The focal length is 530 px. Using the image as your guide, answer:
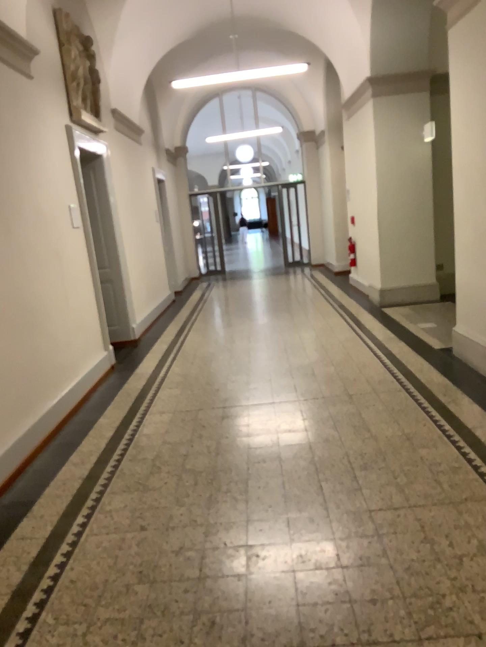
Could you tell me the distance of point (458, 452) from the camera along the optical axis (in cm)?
308

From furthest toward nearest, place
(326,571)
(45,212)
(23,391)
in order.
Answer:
(45,212)
(23,391)
(326,571)

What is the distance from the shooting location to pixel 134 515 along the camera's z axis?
277 cm

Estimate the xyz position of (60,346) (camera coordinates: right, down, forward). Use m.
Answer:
(-1.53, 0.21, 4.43)

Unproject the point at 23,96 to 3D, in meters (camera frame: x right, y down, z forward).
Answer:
(-1.70, -1.74, 4.09)

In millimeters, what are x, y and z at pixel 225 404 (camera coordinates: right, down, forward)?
(-149, 662, 4242)

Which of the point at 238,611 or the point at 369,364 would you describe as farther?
the point at 369,364

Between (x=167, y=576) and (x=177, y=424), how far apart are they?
66.7 inches

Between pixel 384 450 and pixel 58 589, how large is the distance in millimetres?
1927

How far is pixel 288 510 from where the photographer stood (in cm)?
267

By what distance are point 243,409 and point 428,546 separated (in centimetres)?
200

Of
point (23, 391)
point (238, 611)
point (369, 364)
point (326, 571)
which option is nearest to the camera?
point (238, 611)

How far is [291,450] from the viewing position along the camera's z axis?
3.35 metres

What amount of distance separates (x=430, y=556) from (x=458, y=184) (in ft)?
10.4

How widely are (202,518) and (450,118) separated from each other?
3.75 m

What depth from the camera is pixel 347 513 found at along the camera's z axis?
2.60 meters

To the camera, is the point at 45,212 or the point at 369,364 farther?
the point at 369,364

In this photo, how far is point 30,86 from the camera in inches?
167

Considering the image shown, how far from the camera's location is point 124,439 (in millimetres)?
3754

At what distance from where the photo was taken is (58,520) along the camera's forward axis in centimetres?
277

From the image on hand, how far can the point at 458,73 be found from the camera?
163 inches

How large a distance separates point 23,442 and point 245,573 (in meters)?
1.98

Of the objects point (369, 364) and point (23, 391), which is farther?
point (369, 364)
